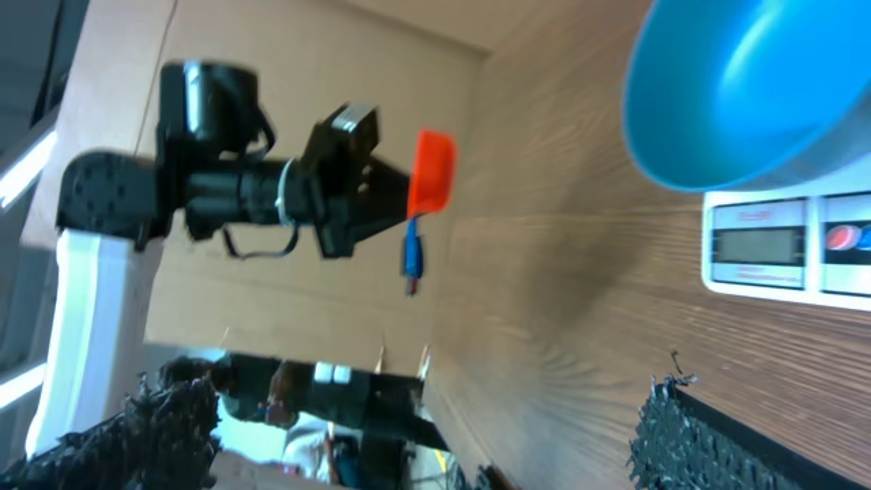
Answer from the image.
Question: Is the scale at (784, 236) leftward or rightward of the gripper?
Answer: Right.

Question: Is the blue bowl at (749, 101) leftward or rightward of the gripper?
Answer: Right.

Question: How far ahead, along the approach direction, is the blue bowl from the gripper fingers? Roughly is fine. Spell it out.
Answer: Twenty-three centimetres.

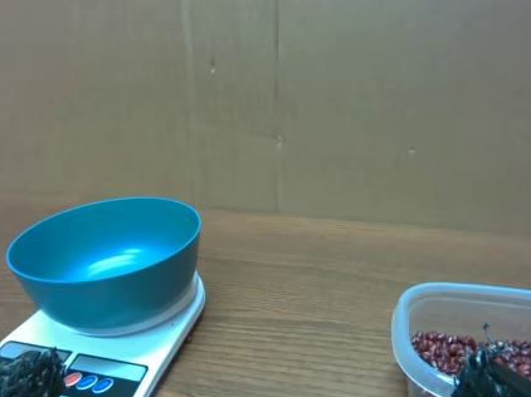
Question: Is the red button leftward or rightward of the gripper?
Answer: Left.

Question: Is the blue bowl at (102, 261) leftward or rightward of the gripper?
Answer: Left.

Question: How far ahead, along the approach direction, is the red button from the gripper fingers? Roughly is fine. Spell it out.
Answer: Seventeen centimetres.

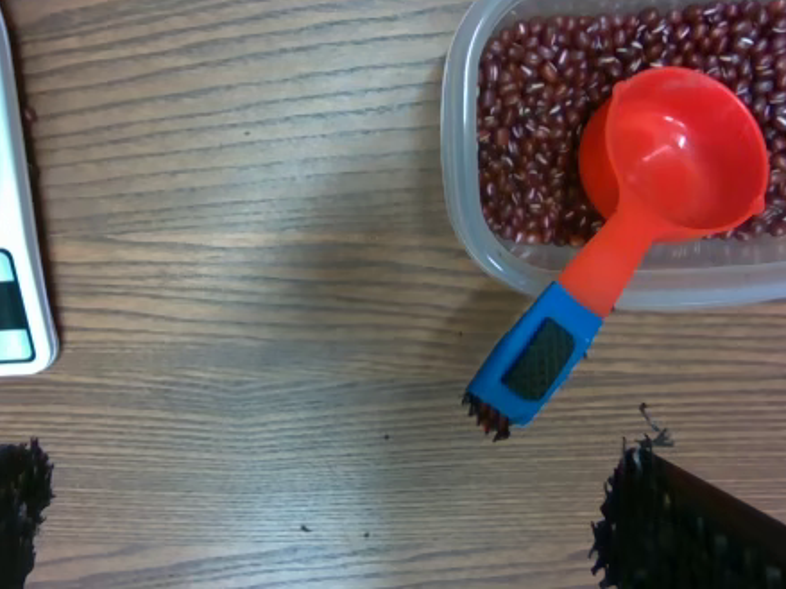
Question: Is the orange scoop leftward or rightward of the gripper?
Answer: Right.

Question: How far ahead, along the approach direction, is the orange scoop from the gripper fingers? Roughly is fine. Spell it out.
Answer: Fifteen centimetres.

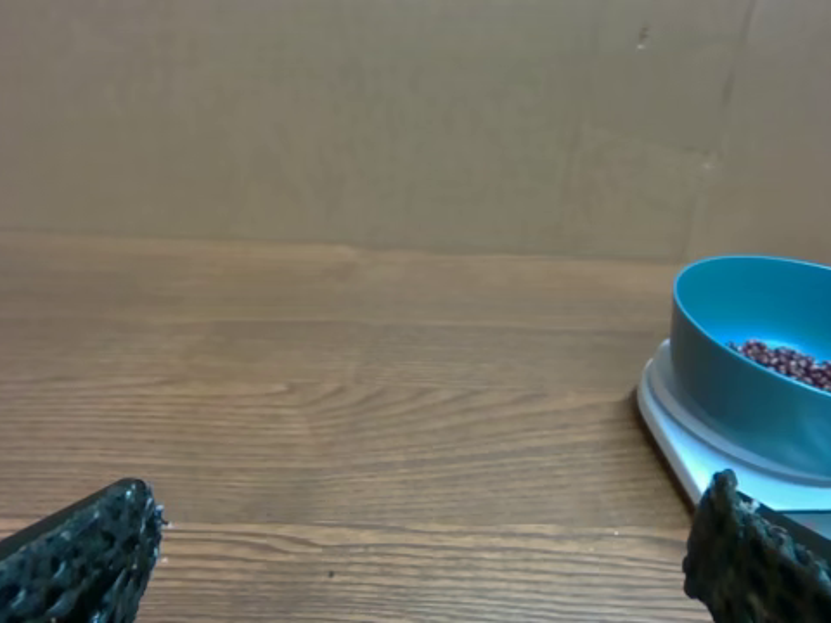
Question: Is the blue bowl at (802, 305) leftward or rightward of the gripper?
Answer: Right.

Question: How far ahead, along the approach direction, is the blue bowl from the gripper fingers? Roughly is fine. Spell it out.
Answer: Twenty-eight centimetres.

